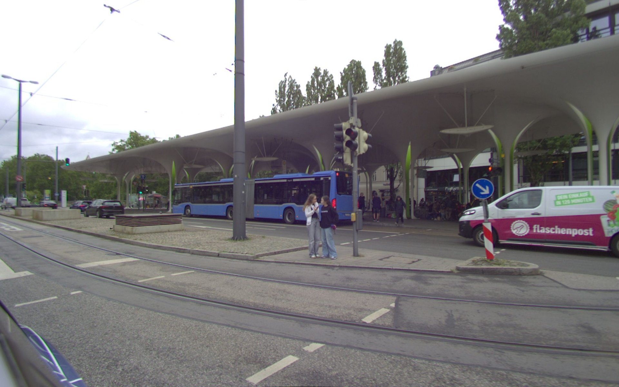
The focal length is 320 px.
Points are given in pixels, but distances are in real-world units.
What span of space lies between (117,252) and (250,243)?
384 centimetres

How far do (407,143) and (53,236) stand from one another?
22.2 meters

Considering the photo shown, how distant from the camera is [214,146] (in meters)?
27.7

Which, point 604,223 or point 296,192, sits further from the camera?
point 296,192

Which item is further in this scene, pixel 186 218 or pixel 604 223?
pixel 186 218

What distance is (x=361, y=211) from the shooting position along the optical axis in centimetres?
786

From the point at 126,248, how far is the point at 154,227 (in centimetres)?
291

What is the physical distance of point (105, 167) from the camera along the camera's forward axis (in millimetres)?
44970

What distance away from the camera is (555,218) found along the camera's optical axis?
8950 mm

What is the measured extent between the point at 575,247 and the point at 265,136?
20029mm

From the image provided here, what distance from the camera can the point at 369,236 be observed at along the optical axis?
13281mm

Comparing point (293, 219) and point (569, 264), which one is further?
point (293, 219)

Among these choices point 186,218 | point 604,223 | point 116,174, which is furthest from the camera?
point 116,174

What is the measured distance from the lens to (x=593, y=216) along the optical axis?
27.8 feet

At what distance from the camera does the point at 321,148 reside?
24.7 m

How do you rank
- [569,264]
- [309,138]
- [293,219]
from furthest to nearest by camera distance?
[309,138] → [293,219] → [569,264]

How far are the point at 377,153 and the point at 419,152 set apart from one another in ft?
52.4

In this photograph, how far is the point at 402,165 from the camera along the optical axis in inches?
1019

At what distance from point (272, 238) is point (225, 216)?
13.2 meters

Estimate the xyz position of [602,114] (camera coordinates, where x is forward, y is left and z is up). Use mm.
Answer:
(13533, -12508, 3198)

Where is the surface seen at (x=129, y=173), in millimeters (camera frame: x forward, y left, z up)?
(48048, 26165, 2696)

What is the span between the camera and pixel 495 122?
18931 mm

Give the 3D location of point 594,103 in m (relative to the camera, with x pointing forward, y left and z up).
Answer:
(13.43, -12.09, 3.63)
